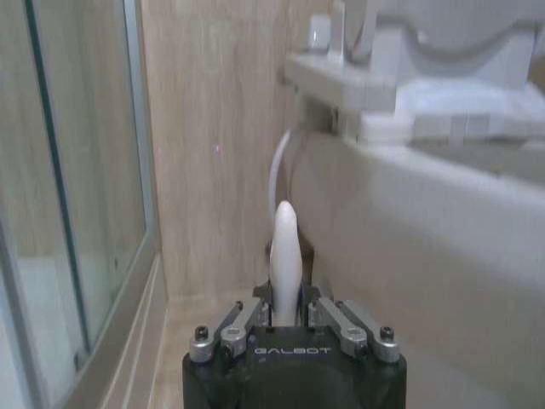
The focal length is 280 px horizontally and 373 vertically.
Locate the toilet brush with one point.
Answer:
(285,256)

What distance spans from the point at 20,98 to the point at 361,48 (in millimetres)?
449

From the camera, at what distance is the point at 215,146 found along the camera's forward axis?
27.86 inches

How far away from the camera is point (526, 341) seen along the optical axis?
0.811ft

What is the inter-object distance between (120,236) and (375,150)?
0.541 meters

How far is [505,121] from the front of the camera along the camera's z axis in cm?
47.0

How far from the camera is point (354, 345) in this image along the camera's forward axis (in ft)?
0.391

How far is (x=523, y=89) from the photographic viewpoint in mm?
505

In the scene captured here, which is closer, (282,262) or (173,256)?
(282,262)

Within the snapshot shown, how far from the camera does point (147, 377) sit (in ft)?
1.801

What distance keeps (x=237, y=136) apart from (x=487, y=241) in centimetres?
56.9

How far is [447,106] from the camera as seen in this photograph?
46.0 cm

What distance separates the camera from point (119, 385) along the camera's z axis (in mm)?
496

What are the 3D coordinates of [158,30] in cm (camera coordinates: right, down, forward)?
(-26.9, -31.2, 64.8)

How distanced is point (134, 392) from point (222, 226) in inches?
13.48

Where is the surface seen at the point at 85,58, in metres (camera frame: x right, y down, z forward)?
(-0.318, -0.189, 0.467)

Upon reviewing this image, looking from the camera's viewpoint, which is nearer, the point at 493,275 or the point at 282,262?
the point at 282,262

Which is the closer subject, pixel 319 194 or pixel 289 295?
pixel 289 295
